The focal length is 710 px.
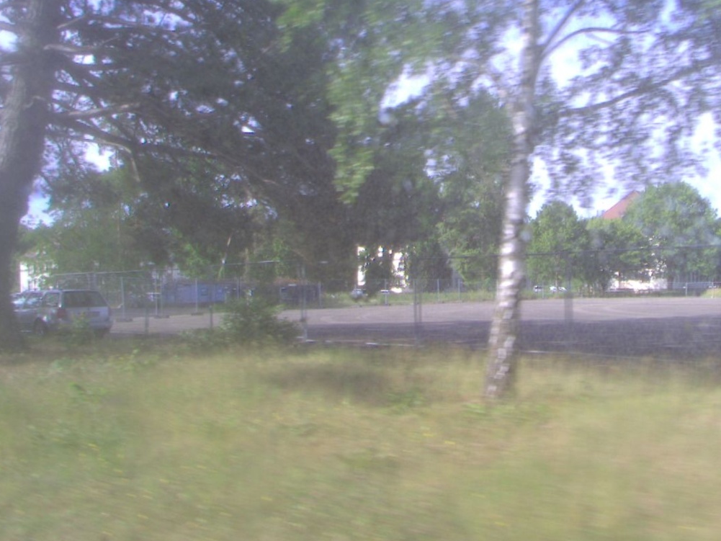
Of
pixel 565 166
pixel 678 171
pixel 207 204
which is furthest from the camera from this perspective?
pixel 207 204

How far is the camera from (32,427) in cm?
634

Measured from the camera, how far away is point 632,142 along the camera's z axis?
817 cm

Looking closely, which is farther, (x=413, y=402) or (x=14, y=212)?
(x=14, y=212)

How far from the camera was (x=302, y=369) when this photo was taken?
32.0ft

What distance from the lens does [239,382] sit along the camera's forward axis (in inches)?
334

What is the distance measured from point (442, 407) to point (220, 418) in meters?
2.13

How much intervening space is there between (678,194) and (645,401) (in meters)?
2.87

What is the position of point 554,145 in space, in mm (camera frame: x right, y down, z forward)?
(2213, -1381, 7877)

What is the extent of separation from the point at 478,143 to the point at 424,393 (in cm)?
287

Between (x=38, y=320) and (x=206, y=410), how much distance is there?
51.8ft

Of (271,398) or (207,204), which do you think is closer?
(271,398)

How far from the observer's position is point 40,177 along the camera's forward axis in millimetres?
17010

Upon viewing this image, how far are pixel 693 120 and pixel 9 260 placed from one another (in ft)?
39.4

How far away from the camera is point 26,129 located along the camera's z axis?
1434 centimetres

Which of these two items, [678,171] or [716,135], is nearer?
[716,135]

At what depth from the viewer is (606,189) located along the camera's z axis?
7.18 meters

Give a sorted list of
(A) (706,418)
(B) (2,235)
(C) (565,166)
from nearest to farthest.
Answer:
(A) (706,418) < (C) (565,166) < (B) (2,235)

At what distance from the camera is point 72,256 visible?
53.0 m

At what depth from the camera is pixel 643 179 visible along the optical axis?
7023mm

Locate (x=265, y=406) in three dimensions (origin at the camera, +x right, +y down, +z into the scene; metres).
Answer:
(-0.98, 1.40, 7.71)

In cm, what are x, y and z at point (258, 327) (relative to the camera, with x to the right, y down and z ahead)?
(-206, 116, 1528)

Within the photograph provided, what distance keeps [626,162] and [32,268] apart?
55775 mm
